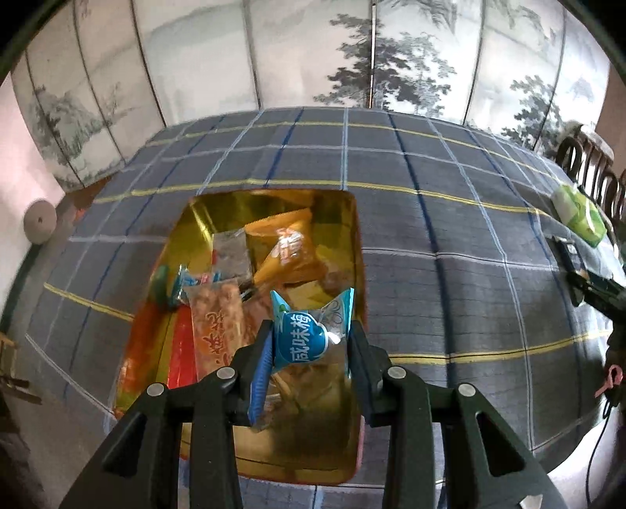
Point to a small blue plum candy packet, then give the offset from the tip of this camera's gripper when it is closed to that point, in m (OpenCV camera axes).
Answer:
(309, 333), offset (-0.001, -0.006, -0.029)

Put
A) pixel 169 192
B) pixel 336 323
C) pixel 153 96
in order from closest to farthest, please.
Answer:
pixel 336 323 → pixel 169 192 → pixel 153 96

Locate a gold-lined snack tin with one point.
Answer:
[354, 243]

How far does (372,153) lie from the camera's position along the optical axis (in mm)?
357

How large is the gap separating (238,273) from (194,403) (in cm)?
14.5

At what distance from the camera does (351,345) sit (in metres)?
0.098

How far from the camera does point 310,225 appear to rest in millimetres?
243

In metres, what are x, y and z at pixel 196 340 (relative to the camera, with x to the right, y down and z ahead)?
(-0.081, 0.052, 0.148)

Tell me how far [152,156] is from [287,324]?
0.568 metres

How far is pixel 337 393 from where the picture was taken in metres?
0.165

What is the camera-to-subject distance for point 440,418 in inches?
2.37

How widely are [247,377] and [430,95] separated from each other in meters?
1.182

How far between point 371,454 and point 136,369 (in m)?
0.197

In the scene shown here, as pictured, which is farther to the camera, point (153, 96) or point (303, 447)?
point (153, 96)

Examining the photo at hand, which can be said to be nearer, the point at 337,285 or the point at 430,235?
the point at 337,285

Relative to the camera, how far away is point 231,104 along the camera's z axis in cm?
89.0

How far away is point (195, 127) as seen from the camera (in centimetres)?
50.3

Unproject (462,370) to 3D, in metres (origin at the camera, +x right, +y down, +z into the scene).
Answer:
(0.130, 0.090, 0.164)

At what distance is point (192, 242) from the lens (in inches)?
9.51
